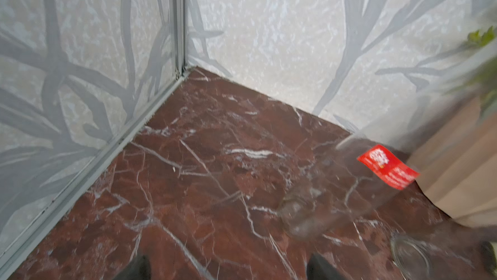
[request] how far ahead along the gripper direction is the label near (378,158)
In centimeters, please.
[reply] For the fingertips to be even with the label near (378,158), the arm must advance 7.8 cm.
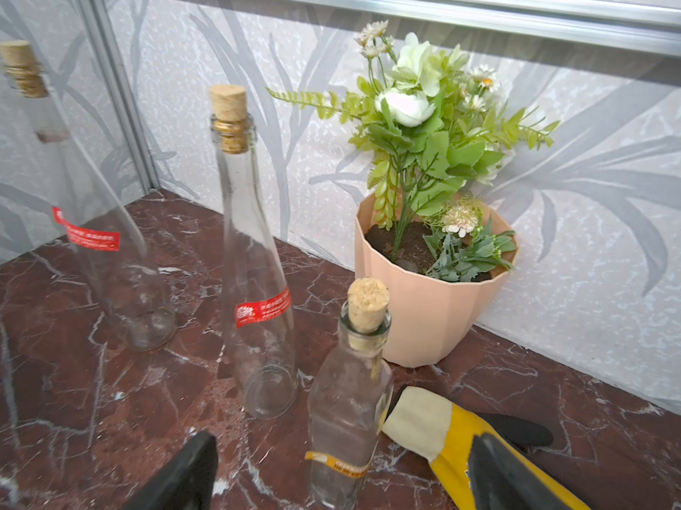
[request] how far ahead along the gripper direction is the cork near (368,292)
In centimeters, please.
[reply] For the fingertips to be even with the cork near (368,292), the arm must advance 8.1 cm.
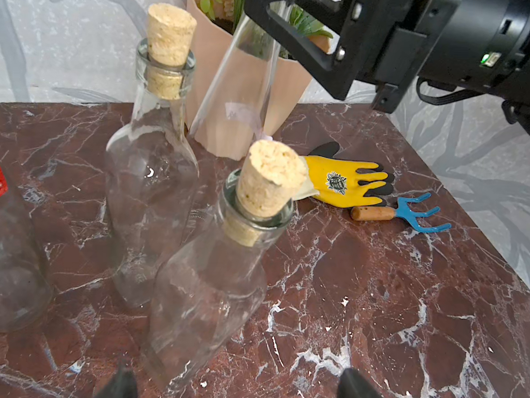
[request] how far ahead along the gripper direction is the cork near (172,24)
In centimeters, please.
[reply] For the fingertips to be even with the cork near (172,24), the arm must advance 9.5 cm.
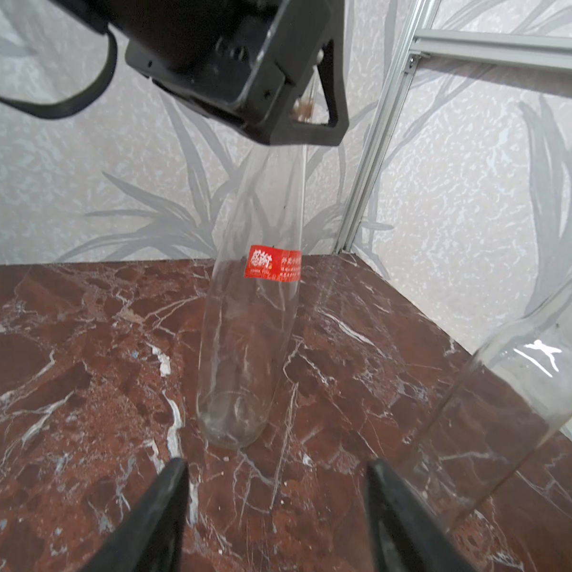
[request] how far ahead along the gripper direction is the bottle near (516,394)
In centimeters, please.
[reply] For the fingertips to be even with the bottle near (516,394), the arm must advance 8.2 cm.
